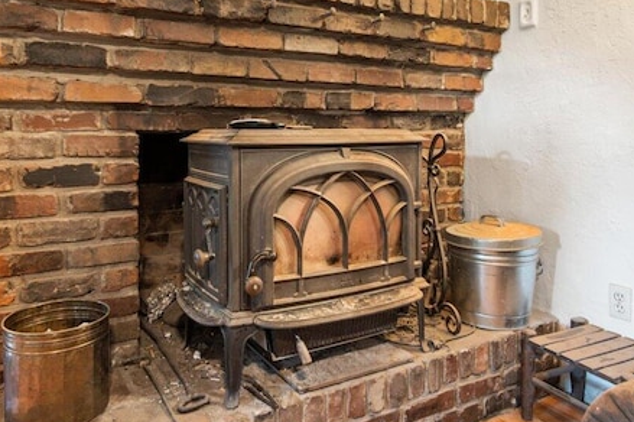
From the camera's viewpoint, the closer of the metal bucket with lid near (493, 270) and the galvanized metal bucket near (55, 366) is the galvanized metal bucket.
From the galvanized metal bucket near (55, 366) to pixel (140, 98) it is 0.74 m.
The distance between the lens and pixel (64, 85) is 1.60 m.
